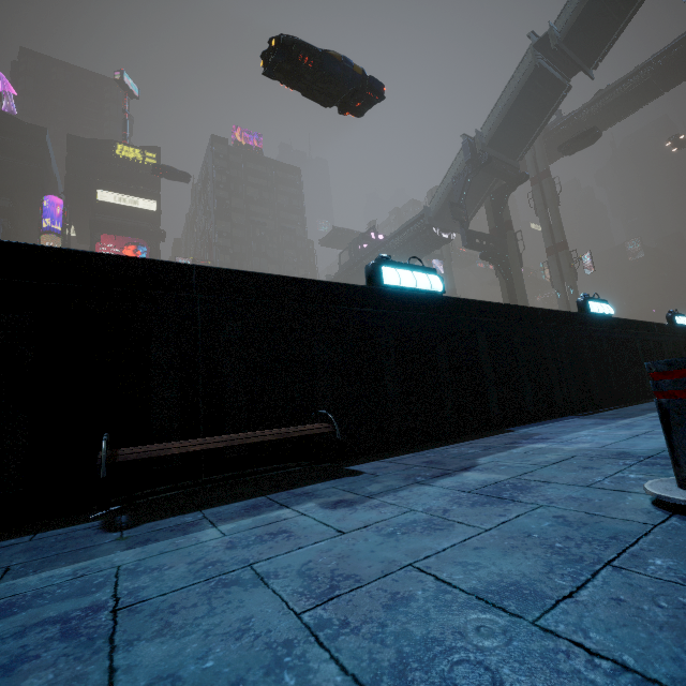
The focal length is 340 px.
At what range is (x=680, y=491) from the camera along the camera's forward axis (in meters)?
1.40

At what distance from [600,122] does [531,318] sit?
48.2m

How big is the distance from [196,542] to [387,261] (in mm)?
3852

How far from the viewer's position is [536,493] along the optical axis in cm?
179

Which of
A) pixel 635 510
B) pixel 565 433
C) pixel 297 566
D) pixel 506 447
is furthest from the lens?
pixel 565 433

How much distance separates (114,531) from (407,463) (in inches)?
84.6

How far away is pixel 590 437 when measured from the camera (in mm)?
3398

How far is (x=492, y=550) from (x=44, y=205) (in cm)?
6445

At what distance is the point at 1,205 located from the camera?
44875mm

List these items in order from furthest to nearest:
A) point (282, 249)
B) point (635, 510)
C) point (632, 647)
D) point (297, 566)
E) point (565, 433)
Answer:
1. point (282, 249)
2. point (565, 433)
3. point (635, 510)
4. point (297, 566)
5. point (632, 647)

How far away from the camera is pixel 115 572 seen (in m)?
1.34

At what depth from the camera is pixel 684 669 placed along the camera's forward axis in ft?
2.10

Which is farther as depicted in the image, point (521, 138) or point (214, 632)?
point (521, 138)

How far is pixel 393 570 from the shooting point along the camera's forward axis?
3.70 ft

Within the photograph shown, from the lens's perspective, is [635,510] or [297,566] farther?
[635,510]

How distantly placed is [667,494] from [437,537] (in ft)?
3.11

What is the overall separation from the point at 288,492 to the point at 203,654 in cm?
159

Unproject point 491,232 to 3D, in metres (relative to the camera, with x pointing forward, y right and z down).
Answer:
(33.47, 14.49, -10.83)

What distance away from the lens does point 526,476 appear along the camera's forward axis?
7.09 ft

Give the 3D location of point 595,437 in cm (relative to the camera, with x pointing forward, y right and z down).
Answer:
(337, 248, 93)

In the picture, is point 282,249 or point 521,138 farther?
point 282,249

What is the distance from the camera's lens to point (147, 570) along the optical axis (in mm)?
1326

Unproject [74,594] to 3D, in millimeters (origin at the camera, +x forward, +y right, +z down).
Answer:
(1192, -933, 874)
